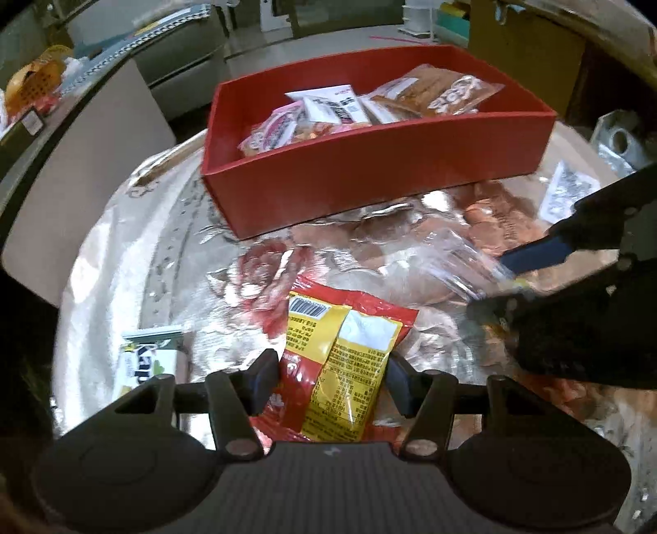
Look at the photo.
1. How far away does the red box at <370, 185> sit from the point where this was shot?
around 21.2 centimeters
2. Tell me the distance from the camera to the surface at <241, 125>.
around 31.0 centimeters
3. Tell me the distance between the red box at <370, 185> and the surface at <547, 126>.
around 16.9 centimeters
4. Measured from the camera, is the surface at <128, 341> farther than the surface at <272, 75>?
nope
